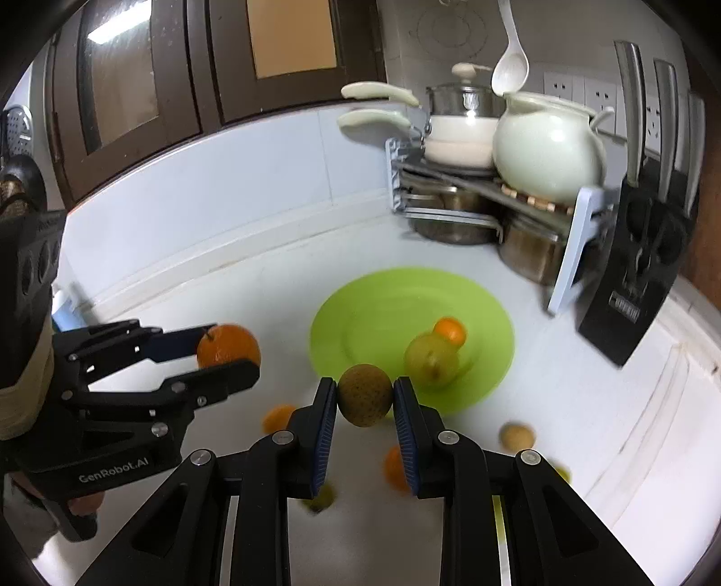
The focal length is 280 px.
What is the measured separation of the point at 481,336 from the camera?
27.9 centimetres

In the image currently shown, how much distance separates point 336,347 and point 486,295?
187 mm

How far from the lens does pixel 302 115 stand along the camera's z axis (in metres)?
0.40

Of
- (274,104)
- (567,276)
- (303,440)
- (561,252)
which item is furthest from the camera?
(274,104)

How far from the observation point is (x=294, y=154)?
441 mm

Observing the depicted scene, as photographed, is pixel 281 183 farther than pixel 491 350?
Yes

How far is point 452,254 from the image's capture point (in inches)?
17.14

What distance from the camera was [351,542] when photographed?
0.15 m

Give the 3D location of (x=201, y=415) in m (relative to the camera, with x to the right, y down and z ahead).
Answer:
(-0.174, 0.113, 0.245)

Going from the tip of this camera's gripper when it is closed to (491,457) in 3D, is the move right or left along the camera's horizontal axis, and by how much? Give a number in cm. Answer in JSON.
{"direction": "right", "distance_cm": 3.8}

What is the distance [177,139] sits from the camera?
368 millimetres

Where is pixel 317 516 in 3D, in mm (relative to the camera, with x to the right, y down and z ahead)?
(-36, 159, 168)

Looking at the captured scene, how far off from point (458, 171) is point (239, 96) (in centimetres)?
43.0

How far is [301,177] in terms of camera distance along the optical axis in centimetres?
47.2

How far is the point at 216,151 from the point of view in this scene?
0.38m

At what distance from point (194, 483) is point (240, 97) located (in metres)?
0.59

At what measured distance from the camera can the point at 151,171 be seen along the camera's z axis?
0.33 meters

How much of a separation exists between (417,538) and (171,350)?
212 mm

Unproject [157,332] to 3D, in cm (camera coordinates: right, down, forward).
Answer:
(-12.6, 1.4, 13.5)

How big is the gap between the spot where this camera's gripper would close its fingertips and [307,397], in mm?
149

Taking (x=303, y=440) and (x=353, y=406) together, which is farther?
(x=353, y=406)

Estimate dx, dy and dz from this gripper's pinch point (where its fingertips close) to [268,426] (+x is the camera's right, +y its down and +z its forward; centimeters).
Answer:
(-8.1, 6.2, 8.0)

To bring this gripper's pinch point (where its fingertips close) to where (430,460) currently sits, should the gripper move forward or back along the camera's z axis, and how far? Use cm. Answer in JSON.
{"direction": "back", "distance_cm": 5.8}

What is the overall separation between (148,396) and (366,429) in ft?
0.59

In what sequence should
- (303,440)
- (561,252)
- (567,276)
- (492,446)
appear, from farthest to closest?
(561,252), (567,276), (492,446), (303,440)

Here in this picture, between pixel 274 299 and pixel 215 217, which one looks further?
pixel 215 217

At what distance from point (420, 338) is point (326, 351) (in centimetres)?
10.0
